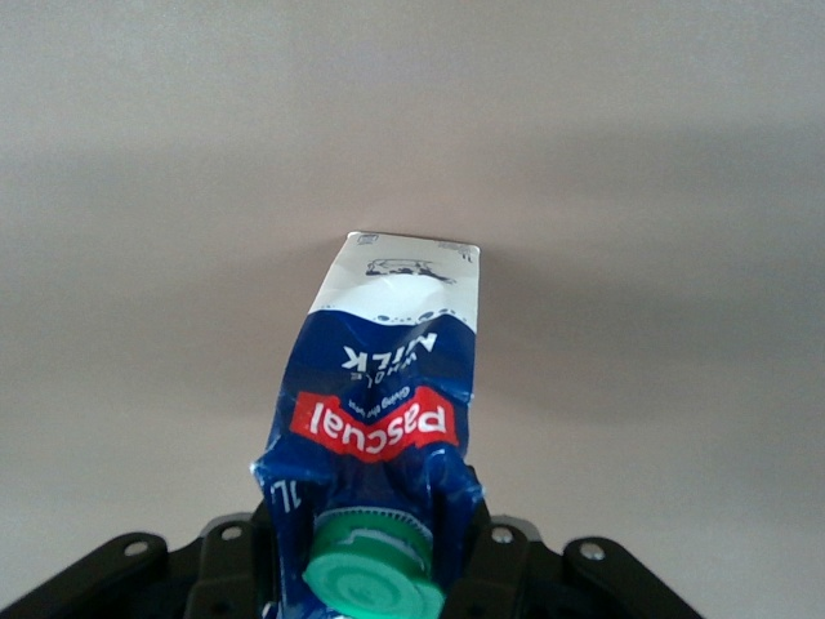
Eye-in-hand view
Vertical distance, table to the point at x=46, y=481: 0.0 inches.
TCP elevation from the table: 5.9 inches.
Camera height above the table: 10.7 inches.
